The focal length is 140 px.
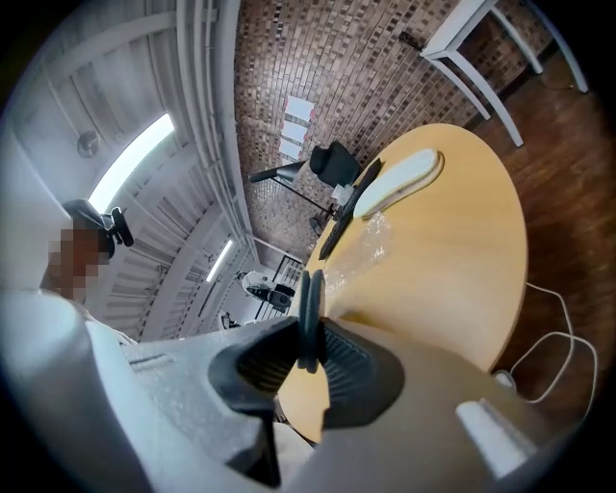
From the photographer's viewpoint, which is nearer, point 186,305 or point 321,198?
point 321,198

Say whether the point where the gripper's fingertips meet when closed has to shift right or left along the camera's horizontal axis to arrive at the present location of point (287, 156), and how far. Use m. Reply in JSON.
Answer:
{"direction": "left", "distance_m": 0.319}

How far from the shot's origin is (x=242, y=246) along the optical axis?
539.5 centimetres

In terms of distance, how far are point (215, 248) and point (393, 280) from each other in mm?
4933

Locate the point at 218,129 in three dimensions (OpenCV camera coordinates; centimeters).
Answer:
(-140.8, -181.1, 164.7)

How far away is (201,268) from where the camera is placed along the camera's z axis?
366.6 cm

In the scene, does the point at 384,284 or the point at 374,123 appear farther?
the point at 374,123

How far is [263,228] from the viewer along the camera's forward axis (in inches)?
171.77

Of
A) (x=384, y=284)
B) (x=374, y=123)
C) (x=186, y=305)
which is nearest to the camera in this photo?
(x=384, y=284)

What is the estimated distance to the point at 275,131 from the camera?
153.8 cm

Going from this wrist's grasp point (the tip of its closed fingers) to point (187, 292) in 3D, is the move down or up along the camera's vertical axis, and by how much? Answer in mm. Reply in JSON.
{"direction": "down", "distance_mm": 1225}

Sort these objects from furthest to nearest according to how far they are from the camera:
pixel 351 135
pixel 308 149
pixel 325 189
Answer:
pixel 325 189
pixel 308 149
pixel 351 135

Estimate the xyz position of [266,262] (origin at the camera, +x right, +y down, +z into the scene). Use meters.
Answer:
(-1.935, 0.676, 6.162)

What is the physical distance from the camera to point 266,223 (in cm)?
401.0

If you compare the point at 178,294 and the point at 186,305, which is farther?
the point at 186,305

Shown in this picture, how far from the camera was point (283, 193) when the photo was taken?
257.9cm

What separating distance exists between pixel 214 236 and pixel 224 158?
7.532 feet

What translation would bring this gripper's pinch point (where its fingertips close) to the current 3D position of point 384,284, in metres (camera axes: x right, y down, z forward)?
(0.122, 0.006, 0.101)

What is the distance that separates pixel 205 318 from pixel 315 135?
19.536 ft

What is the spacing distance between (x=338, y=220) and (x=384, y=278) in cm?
37.8

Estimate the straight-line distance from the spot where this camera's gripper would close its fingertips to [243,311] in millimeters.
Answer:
5548

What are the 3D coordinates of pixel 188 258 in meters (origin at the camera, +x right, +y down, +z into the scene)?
(-2.562, 0.243, 2.509)

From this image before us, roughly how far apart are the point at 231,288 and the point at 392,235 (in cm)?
550.5

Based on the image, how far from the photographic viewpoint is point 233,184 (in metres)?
2.910

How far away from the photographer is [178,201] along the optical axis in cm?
198.2

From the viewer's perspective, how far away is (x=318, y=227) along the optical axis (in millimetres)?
3028

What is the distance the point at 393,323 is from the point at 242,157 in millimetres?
2840
